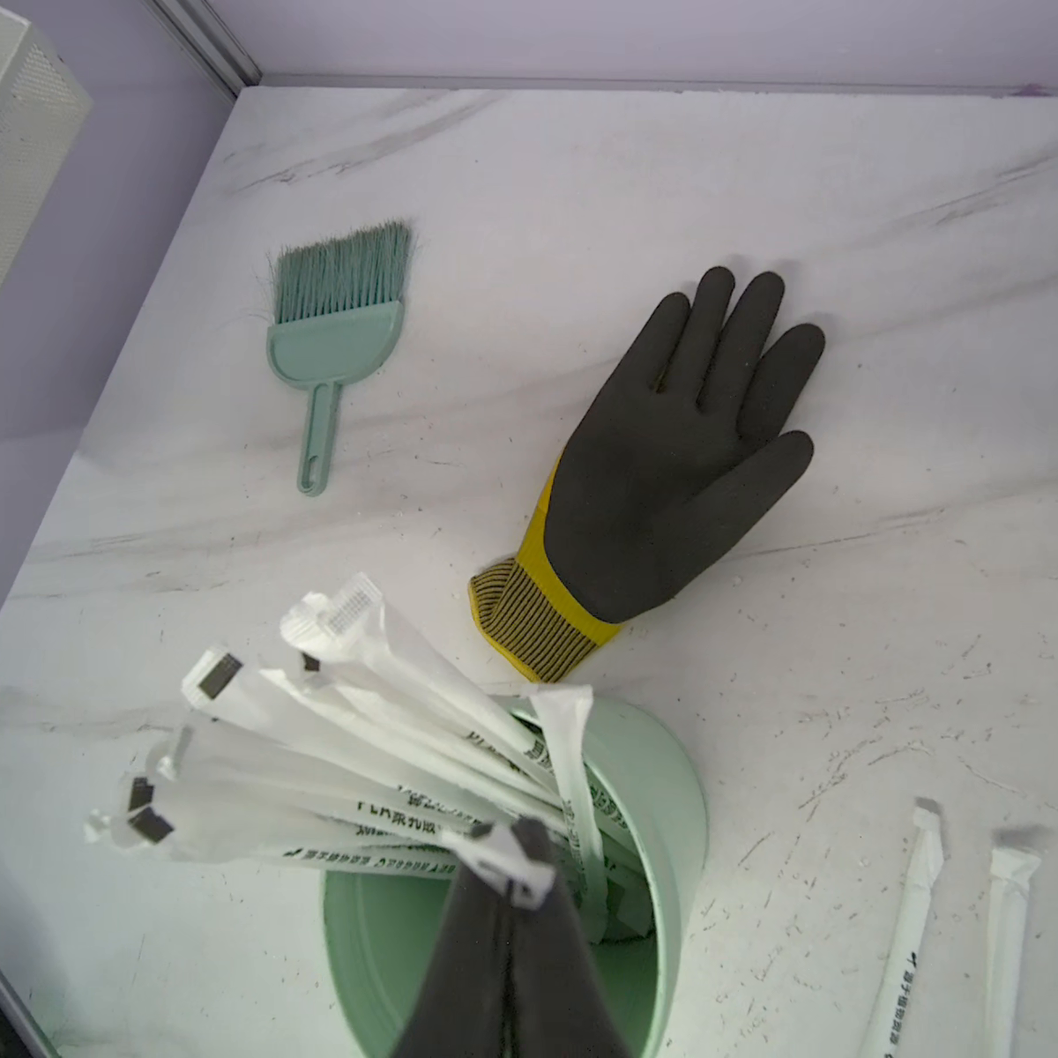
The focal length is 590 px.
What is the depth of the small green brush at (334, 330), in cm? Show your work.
Actual size ≈ 19.1 cm
Edges: (315, 496), (346, 236)
Apparent size = √((346 − 315)² + (496 − 236)²) = 262 px
Distance = focal length × actual size ÷ apparent size = 590 × 19.1 ÷ 262 = 43.0 cm
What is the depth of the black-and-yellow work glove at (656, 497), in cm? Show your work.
Actual size ≈ 21.3 cm
Edges: (533, 678), (771, 329)
Apparent size = √((771 − 533)² + (678 − 329)²) = 422 px
Distance = focal length × actual size ÷ apparent size = 590 × 21.3 ÷ 422 = 29.8 cm
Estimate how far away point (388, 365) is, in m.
0.42
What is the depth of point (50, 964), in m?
0.41
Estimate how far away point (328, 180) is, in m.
0.50
